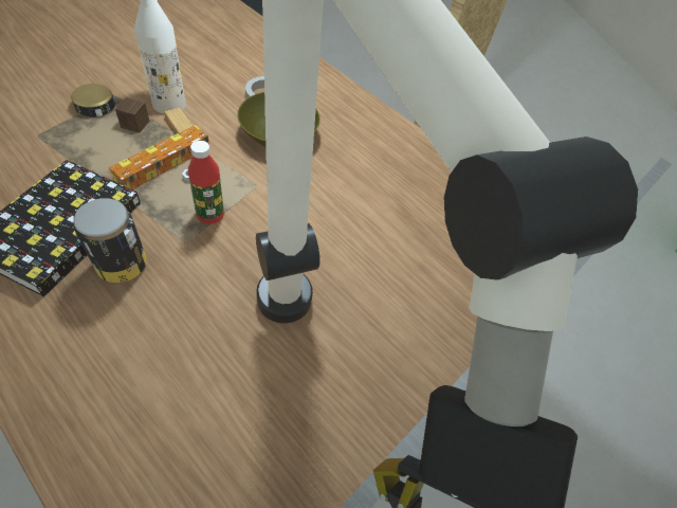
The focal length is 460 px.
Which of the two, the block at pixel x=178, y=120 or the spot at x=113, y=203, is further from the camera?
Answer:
the block at pixel x=178, y=120
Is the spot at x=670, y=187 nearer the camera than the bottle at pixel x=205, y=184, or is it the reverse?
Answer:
the bottle at pixel x=205, y=184
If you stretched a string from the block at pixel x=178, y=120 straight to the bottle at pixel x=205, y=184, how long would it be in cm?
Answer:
31.6 centimeters
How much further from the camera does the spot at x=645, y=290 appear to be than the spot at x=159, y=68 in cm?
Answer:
98.7 centimeters
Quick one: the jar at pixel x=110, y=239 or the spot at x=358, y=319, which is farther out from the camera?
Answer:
the spot at x=358, y=319
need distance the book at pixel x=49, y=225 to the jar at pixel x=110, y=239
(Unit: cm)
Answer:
18.9 centimeters
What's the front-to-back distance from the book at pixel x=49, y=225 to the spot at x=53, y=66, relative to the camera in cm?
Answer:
31.5 centimeters
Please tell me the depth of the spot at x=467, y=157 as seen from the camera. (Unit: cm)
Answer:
27.5 centimeters
